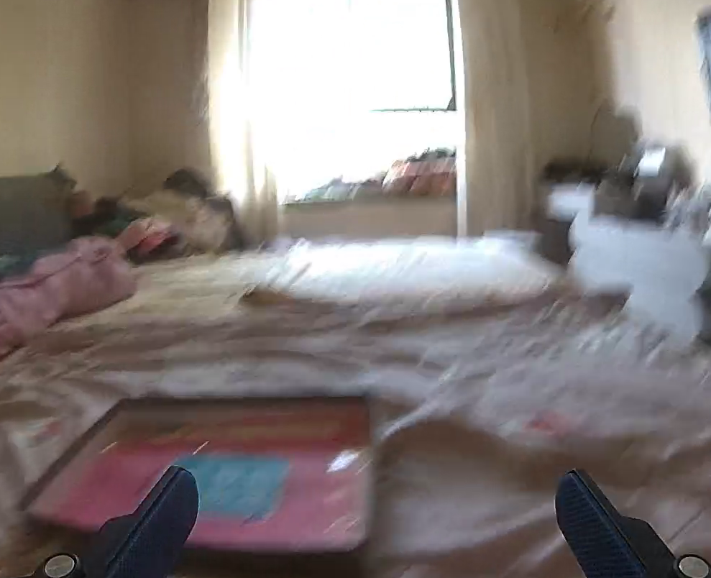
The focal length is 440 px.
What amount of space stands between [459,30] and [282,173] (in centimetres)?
158.7

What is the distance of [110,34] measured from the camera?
2.57 metres

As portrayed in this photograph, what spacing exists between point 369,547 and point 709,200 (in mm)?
1952

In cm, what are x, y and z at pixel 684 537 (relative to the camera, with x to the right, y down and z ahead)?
(23.4, 16.7, 20.9)

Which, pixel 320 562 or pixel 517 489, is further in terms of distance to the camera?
pixel 517 489

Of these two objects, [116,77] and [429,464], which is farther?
[116,77]

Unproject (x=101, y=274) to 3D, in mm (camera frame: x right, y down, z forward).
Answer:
(-788, -67, 1215)

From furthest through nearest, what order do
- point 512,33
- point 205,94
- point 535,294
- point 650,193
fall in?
1. point 205,94
2. point 512,33
3. point 650,193
4. point 535,294

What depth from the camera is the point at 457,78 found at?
272.6 cm

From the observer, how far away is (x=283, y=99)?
3030 millimetres

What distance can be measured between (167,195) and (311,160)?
115.8cm

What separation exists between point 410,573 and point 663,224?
2.12m

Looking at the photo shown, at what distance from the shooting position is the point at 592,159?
8.677 feet

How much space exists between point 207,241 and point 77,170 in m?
1.07

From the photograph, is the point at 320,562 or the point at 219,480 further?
the point at 219,480

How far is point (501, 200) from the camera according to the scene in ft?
9.12

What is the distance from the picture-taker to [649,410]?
37.4 cm

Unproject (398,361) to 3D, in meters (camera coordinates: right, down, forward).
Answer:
(0.058, 0.096, 0.585)

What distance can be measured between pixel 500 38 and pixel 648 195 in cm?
152.9

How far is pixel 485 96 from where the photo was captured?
2664mm

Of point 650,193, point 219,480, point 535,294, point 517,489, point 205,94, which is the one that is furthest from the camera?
point 205,94

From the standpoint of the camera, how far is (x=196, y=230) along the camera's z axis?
2.46 meters

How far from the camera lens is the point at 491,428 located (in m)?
0.38
